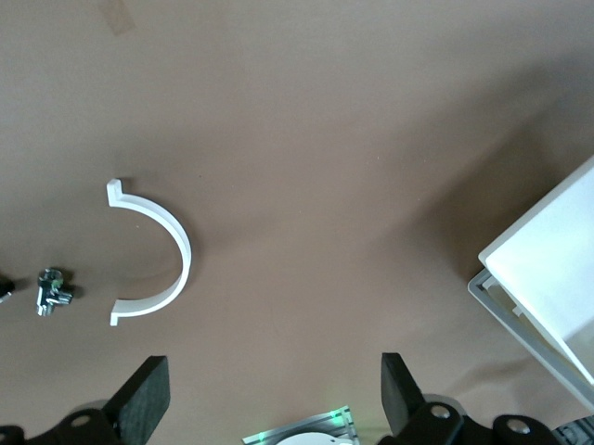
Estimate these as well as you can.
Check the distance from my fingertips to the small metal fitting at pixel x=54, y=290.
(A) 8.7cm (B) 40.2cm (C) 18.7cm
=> B
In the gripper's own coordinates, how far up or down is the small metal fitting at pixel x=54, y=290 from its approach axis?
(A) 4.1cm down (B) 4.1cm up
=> A
